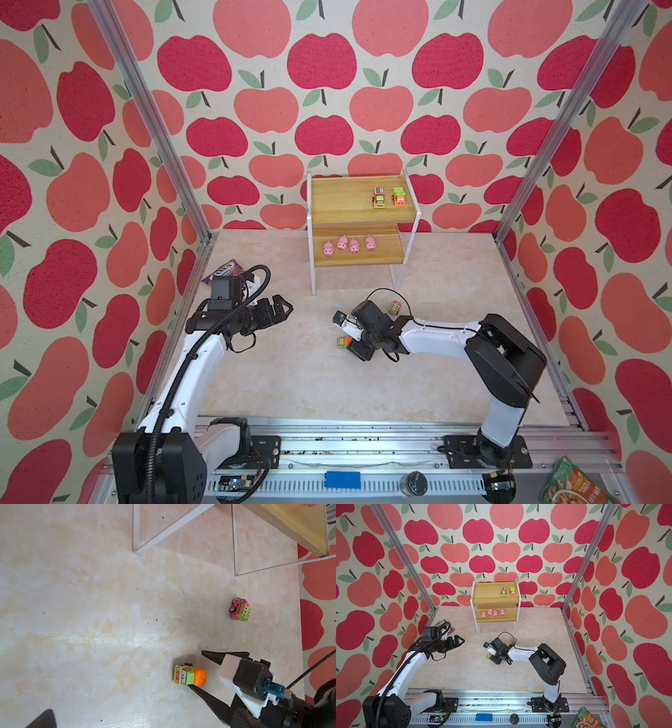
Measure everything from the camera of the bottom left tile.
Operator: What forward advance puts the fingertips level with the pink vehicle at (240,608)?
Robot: 298 mm
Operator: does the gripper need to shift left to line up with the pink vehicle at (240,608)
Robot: no
